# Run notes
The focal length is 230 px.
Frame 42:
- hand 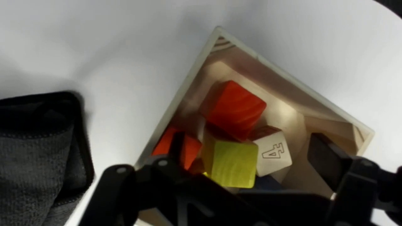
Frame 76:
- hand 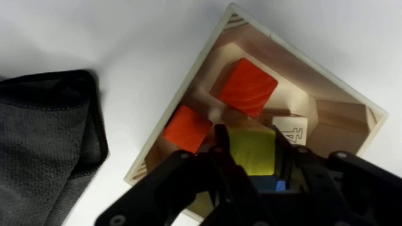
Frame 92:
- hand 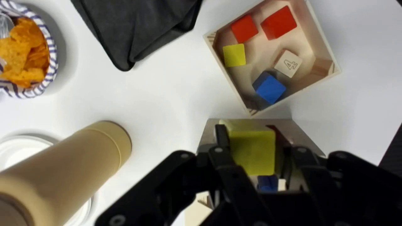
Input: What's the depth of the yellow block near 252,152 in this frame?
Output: about 0.147 metres
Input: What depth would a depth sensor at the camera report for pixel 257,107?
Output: about 0.339 metres
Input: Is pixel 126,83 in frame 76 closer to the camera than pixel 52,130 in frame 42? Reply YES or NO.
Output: NO
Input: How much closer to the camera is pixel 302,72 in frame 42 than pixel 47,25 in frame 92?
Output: 0.163 metres
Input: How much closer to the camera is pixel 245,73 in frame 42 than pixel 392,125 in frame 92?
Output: 0.166 metres
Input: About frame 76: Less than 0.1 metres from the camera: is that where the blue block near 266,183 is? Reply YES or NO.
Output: NO
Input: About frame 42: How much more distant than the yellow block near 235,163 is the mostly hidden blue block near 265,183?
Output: about 0.043 metres
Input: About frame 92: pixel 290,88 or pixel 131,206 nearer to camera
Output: pixel 131,206
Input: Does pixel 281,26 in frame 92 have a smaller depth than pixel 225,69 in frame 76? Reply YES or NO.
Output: NO
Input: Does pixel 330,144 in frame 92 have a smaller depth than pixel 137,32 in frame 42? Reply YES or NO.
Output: NO
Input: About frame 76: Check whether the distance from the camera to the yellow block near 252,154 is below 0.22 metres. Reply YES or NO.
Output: YES
